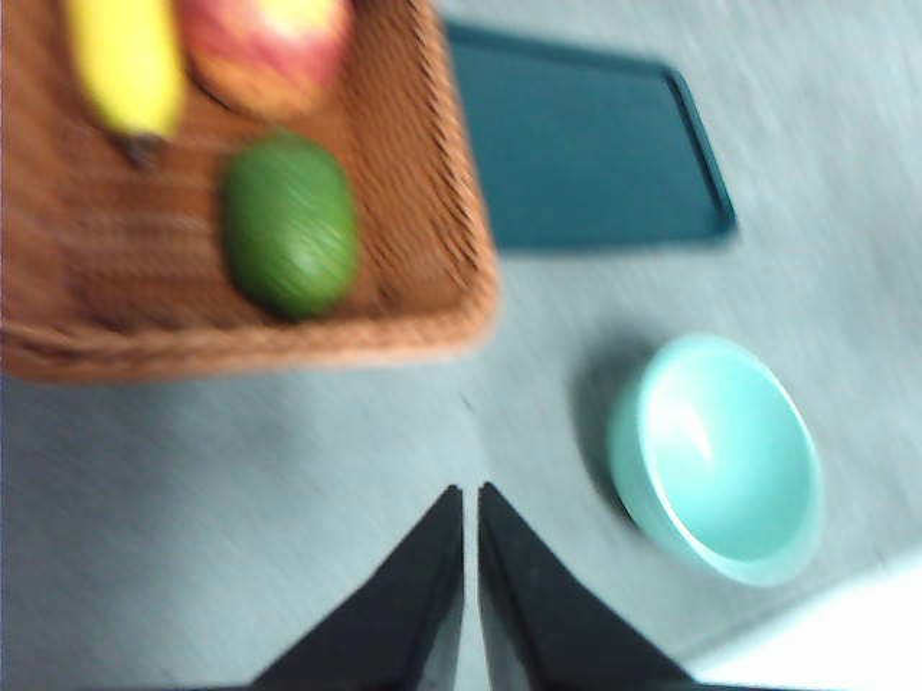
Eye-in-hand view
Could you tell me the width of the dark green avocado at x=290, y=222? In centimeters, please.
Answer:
5.5 centimeters wide.
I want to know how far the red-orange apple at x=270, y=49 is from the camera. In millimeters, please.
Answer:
Its depth is about 275 millimeters.
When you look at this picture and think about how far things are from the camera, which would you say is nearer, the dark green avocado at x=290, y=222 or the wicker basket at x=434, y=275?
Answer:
The dark green avocado is nearer the lens.
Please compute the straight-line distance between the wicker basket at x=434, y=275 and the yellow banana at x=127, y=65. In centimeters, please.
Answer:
Around 14.7 centimeters.
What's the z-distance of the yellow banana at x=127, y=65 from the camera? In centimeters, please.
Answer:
It's roughly 25.6 centimeters from the lens.
